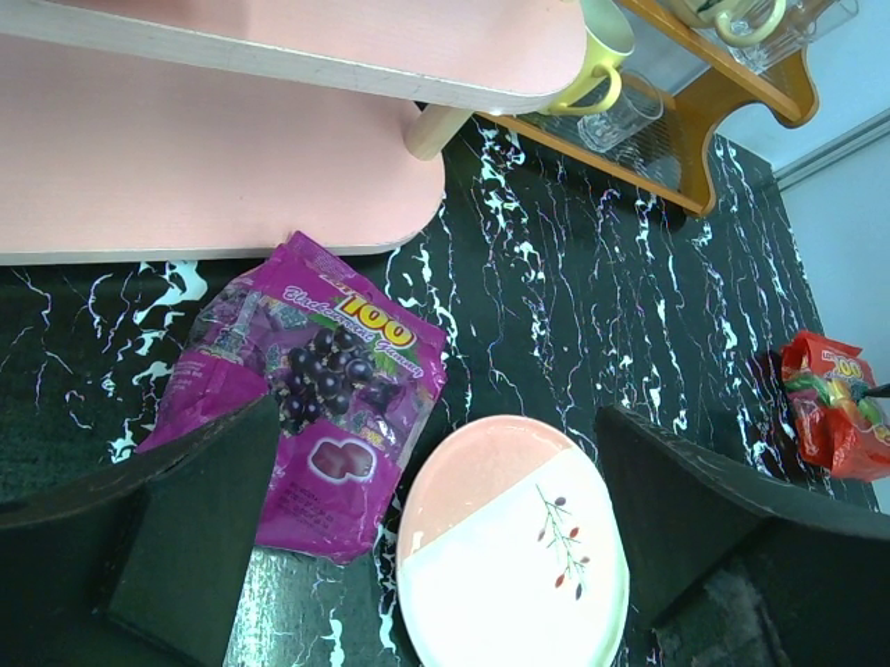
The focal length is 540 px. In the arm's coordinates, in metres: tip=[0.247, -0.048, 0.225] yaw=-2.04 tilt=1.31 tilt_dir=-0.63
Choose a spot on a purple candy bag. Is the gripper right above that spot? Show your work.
Purple candy bag: at (301, 327)
Going straight down, the gripper lands at: (255, 491)
Offset right in the image ≈ 0.000 m
Offset up in the image ≈ 0.085 m
Image right, in the arm's axes = (cos(yaw), sin(yaw)) = (cos(-2.04), sin(-2.04)) = (-0.452, -0.892)
Image up, in the arm's axes = (-sin(yaw), cos(yaw)) = (0.892, -0.452)
Move = offset right × image right + offset up × image up = 0.000 × (-0.452, -0.892) + 0.085 × (0.892, -0.452) = (0.076, -0.038) m
Goal = tip + move = (0.247, -0.048) + (0.076, -0.038) = (0.323, -0.086) m
Distance to move = √(0.076² + (-0.038)²) = 0.085 m
Lined up (within 0.02 m)? 0.085 ≥ 0.02, so no
